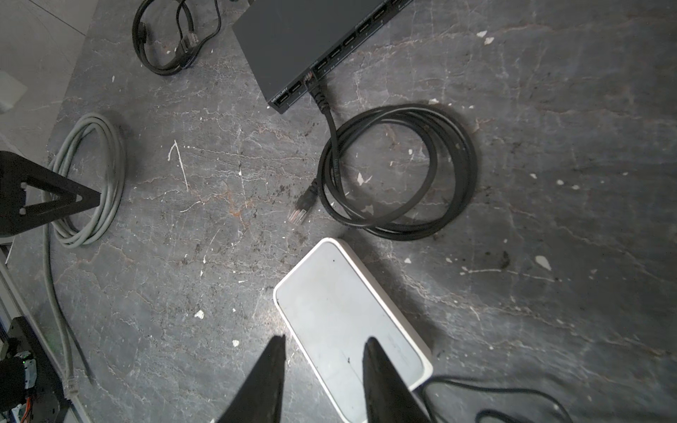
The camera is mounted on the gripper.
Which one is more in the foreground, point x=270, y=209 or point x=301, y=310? Point x=301, y=310
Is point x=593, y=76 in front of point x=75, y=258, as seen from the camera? Yes
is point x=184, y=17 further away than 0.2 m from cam Yes
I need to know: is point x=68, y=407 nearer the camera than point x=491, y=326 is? No
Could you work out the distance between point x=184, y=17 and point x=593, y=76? 0.423 m
